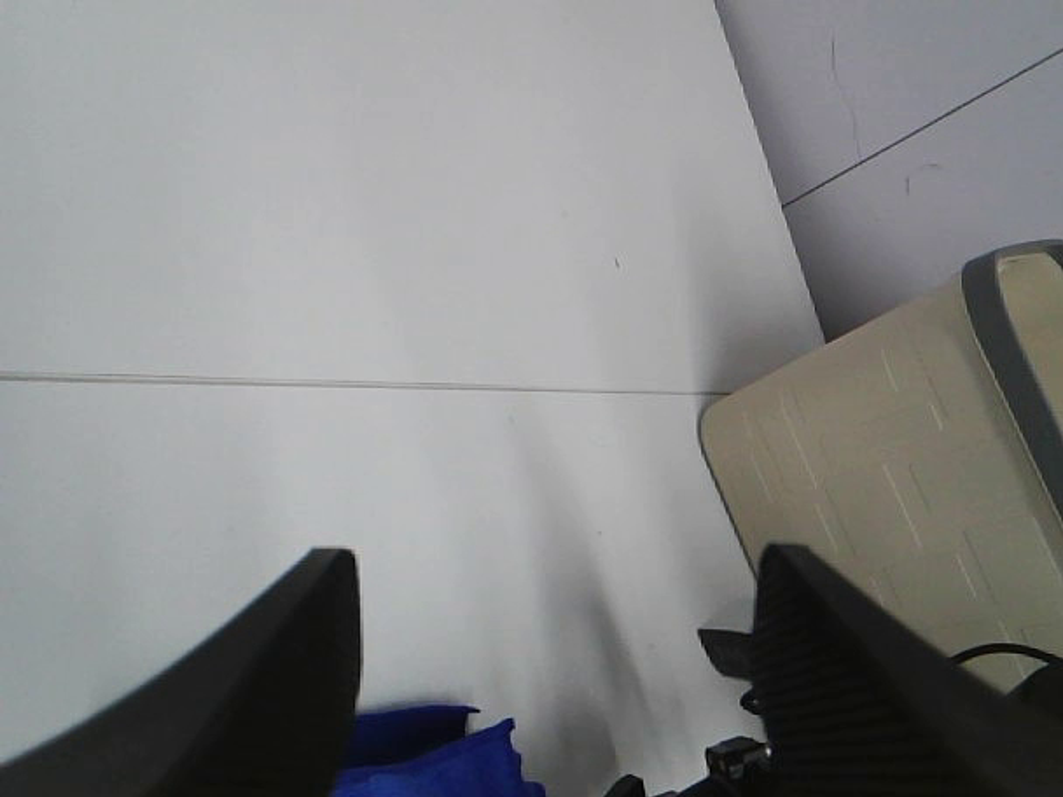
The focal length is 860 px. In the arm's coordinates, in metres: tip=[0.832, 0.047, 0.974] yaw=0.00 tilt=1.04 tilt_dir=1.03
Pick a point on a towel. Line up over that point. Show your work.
Towel: at (437, 769)
Where the gripper would land: (39, 727)
Error right in the image ≈ 0.133 m
Error up in the image ≈ -0.010 m
Image right, in the arm's axes = (cos(yaw), sin(yaw)) = (cos(0.00), sin(0.00)) = (1.000, 0.000)
Image up, in the arm's axes = (-sin(yaw), cos(yaw)) = (0.000, 1.000)
Move = error right × image right + error up × image up = 0.133 × (1.000, 0.000) + (-0.010) × (0.000, 1.000) = (0.133, -0.010) m
Goal = tip + move = (0.832, 0.047) + (0.133, -0.010) = (0.965, 0.037) m
Length of the move = √(0.133² + (-0.010)²) = 0.133 m
Already lined up (within 0.02 m)? 0.133 ≥ 0.02, so no
